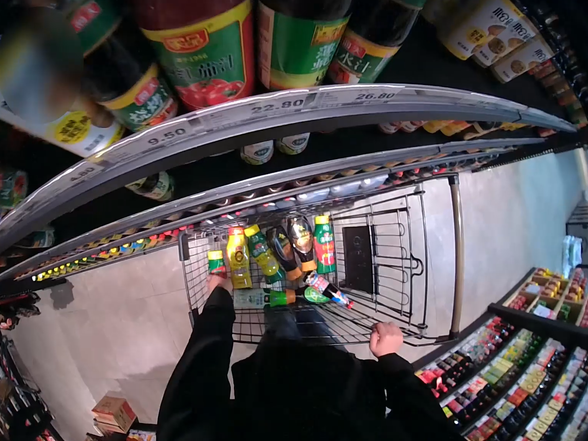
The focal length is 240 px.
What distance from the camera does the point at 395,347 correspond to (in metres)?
0.529

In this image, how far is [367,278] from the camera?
724mm

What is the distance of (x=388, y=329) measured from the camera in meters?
0.545

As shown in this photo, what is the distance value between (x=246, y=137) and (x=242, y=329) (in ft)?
4.573

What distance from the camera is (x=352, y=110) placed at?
0.695 ft

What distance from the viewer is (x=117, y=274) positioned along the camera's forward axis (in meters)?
1.150

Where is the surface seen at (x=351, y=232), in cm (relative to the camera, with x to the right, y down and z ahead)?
(19.6, 3.9, 78.3)

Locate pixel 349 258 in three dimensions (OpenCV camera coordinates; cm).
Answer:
(19.5, 13.1, 79.6)

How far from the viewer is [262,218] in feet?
2.837

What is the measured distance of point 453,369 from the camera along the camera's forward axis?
1.145 meters

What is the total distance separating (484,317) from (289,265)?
8.223 feet

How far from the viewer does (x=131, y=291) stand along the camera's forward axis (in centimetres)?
118.7

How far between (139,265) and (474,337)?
98.54 inches

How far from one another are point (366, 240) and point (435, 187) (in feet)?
3.286

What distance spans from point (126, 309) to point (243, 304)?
1070 millimetres

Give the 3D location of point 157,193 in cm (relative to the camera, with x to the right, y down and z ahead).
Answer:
(-25.1, -5.2, 38.0)

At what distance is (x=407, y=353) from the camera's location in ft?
4.328
